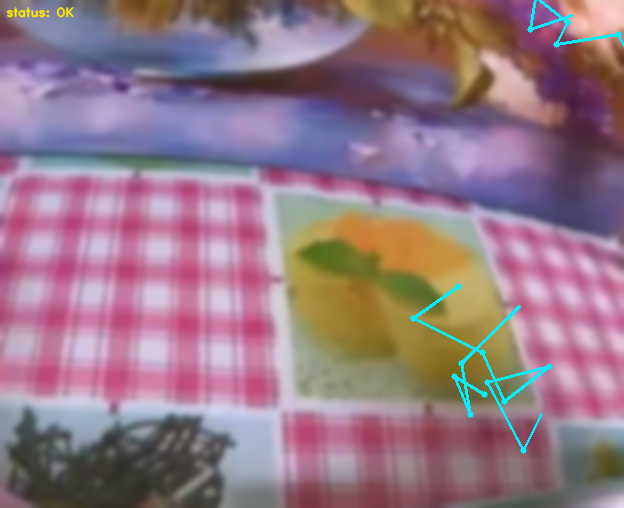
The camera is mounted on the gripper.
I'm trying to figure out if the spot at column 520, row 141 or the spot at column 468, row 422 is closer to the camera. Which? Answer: the spot at column 468, row 422
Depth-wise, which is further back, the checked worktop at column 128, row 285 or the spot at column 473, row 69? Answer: the spot at column 473, row 69
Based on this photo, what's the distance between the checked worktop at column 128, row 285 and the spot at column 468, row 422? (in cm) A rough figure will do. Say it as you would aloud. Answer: fifteen centimetres
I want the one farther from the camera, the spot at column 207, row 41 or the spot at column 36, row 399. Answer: the spot at column 207, row 41
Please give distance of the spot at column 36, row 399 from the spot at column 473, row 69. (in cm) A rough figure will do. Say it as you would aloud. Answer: twenty-five centimetres
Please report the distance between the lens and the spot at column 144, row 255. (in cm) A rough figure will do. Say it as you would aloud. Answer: twenty-four centimetres
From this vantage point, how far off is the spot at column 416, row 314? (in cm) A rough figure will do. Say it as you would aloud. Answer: twenty-five centimetres
